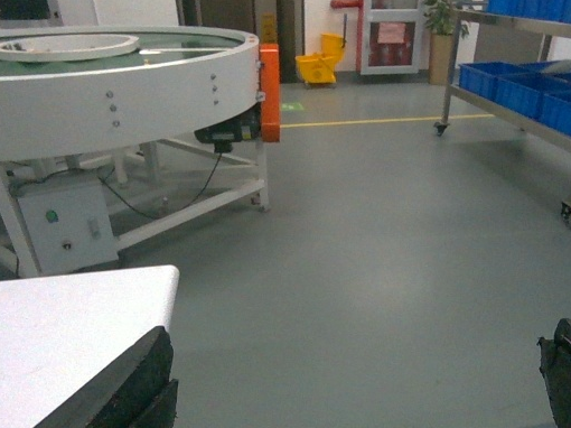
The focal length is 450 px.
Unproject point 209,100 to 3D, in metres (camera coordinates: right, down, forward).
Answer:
(-0.271, -0.412, 1.701)

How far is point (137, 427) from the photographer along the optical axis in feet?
0.275

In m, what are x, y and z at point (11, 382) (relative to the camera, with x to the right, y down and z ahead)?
(-0.255, 0.158, 0.434)

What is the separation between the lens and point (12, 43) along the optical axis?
7.076ft

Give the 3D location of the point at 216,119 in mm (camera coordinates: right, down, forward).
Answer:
(-254, -353, 1747)

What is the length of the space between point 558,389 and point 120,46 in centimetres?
219.1

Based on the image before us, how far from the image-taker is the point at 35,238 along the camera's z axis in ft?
5.169

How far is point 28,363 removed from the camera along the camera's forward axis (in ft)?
1.492

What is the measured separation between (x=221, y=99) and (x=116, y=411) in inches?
68.84

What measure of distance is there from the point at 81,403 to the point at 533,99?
2.881 meters

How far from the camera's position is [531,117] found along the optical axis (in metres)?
2.516

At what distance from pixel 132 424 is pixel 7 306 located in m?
0.542

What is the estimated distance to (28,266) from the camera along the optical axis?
1585 millimetres

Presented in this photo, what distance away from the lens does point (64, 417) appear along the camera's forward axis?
73mm

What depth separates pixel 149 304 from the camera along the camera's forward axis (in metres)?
0.525

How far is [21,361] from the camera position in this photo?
1.505ft

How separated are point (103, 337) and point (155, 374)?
435mm
